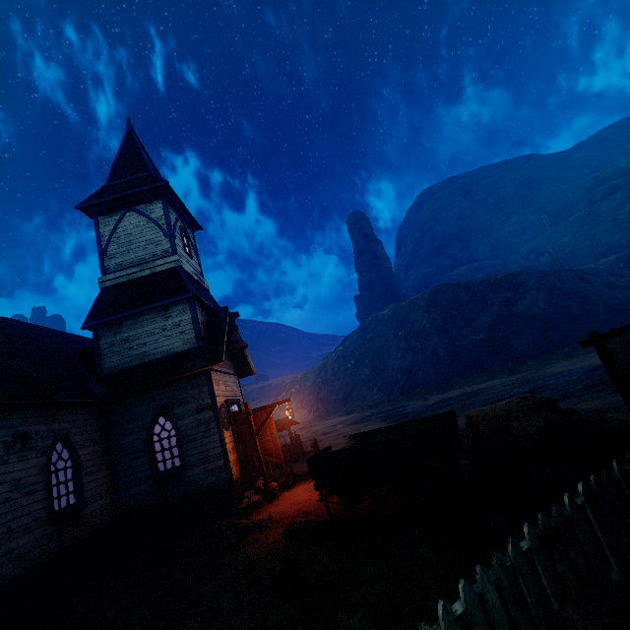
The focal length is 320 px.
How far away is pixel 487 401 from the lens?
16703 millimetres

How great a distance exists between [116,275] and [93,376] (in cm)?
416

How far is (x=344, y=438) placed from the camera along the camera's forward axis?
1938cm

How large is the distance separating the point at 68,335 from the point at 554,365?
31.0 metres

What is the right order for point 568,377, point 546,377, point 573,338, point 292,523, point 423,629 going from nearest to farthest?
point 423,629 → point 292,523 → point 568,377 → point 546,377 → point 573,338

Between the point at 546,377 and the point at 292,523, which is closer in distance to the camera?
the point at 292,523

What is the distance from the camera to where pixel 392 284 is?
70.8m

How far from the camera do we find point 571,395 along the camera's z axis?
12172 millimetres

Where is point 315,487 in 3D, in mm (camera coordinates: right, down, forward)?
(11, 3813, 6953)

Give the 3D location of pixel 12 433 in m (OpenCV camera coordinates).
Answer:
(-7.69, 3.01, 8.00)

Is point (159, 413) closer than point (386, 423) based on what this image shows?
Yes

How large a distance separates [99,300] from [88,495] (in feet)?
23.0

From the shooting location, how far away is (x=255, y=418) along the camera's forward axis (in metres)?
12.5

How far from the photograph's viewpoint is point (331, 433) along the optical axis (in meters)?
23.9

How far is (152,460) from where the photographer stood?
10.9 metres

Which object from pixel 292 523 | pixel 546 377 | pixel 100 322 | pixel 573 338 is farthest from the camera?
pixel 573 338

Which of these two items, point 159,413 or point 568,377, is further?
point 568,377

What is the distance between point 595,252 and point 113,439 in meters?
67.4

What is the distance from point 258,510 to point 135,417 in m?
5.47

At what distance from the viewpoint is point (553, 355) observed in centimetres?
2608

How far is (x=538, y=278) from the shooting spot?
34.0 meters

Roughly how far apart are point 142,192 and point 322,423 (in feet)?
95.0

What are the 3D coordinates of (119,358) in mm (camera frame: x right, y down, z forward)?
(-7420, 1663, 11961)
